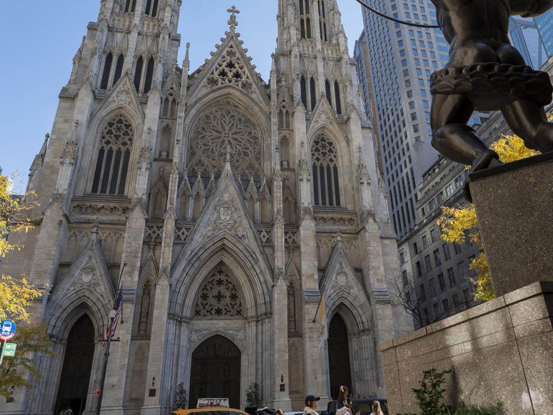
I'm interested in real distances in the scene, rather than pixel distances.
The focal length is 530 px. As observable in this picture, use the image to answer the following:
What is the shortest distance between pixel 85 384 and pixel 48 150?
44.3ft

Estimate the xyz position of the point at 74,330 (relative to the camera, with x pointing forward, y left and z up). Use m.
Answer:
(30.76, 10.85, -6.52)

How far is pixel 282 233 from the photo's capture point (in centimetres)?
3238

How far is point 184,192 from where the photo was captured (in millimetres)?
34025

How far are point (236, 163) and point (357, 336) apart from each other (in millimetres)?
13791

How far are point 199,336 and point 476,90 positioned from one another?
91.7 ft

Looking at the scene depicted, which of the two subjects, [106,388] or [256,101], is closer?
[106,388]

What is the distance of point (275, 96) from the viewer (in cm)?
3719

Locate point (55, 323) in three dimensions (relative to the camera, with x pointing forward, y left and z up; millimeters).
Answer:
(29394, 11314, -5833)

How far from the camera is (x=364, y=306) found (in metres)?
32.2

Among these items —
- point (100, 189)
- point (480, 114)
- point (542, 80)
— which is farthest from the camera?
point (480, 114)

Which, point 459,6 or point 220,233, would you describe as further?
point 220,233

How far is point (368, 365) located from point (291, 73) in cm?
2055

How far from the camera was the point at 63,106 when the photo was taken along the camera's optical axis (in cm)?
3385

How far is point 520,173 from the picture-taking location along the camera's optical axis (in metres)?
5.22

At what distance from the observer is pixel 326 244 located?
112 ft

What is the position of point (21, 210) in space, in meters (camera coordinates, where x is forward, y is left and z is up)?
(26.31, 11.97, 0.02)

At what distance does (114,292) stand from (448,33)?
27.3 m

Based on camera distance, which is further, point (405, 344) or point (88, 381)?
point (88, 381)

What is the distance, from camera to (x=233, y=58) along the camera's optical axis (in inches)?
1558

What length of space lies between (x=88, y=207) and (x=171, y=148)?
6.40 metres

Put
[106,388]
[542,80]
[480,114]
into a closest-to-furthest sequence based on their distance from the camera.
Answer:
1. [542,80]
2. [106,388]
3. [480,114]

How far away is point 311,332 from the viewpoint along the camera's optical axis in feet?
98.2
